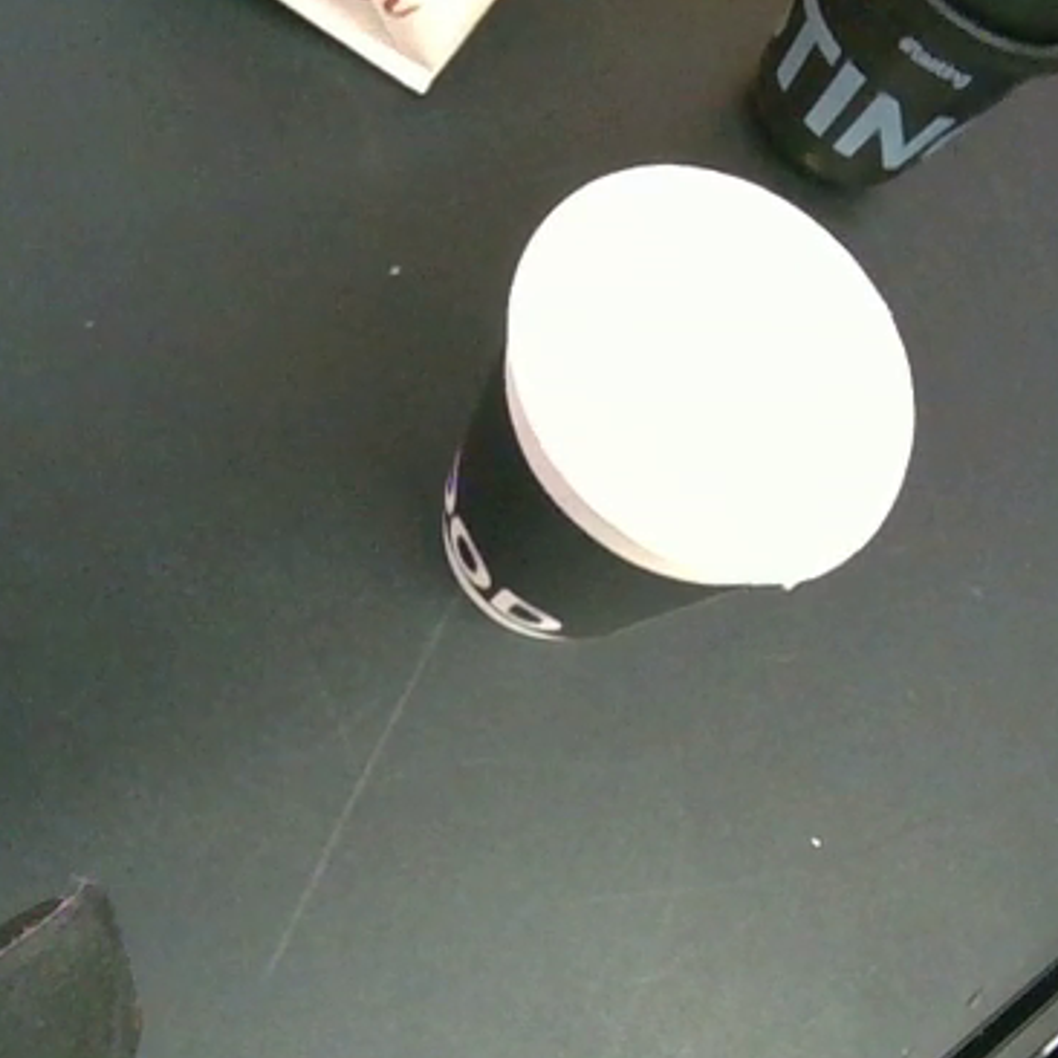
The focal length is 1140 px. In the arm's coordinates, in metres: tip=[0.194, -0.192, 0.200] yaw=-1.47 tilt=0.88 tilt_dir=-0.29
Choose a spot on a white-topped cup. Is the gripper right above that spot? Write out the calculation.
White-topped cup: at (706, 377)
Spot straight below the gripper: (301, 970)
Offset right in the image ~ 0.049 m
Offset up in the image ~ 0.109 m
Image right, in the arm's axes = (cos(yaw), sin(yaw)) = (cos(-1.47), sin(-1.47)) = (0.101, -0.995)
Image up, in the arm's axes = (-sin(yaw), cos(yaw)) = (0.995, 0.101)
Move = offset right * image right + offset up * image up = 0.049 * (0.101, -0.995) + 0.109 * (0.995, 0.101) = (0.113, -0.038) m
New position = tip + move = (0.194, -0.192) + (0.113, -0.038) = (0.307, -0.230) m
Distance to move = sqrt(0.113**2 + (-0.038)**2) = 0.119 m
Lined up (within 0.02 m)? 0.119 >= 0.02, so no
